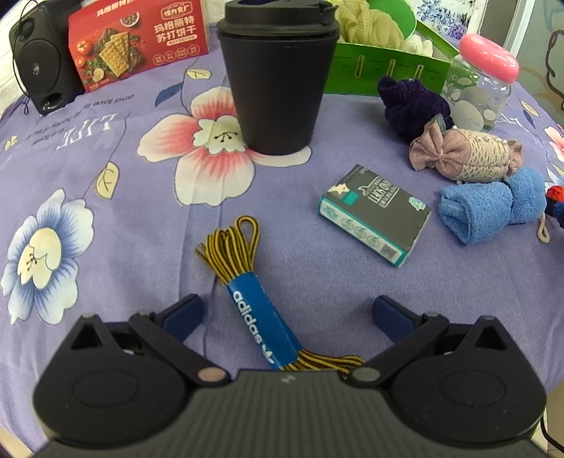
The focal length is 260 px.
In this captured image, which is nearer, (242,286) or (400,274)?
(242,286)

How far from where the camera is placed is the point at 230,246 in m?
0.15

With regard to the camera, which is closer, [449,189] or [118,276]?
[118,276]

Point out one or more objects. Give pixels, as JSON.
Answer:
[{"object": "laces", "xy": [247, 282]}]

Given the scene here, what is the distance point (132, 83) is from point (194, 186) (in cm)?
27.2

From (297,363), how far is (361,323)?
1.71 inches

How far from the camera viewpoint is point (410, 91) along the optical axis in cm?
18.5

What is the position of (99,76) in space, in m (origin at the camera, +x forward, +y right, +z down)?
(0.289, -0.320, -0.264)

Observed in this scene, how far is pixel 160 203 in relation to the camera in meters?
0.18

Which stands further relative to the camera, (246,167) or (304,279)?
(246,167)

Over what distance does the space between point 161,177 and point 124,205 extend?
0.126ft

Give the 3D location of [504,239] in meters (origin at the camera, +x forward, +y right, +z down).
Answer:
(0.171, 0.184, 0.004)

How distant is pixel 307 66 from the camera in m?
0.14

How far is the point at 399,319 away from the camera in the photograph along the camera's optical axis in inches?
4.14

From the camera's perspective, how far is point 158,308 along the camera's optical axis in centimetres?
13.7

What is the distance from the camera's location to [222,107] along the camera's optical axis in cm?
24.3

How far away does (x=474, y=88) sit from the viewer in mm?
172

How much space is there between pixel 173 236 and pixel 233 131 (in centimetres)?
11.5
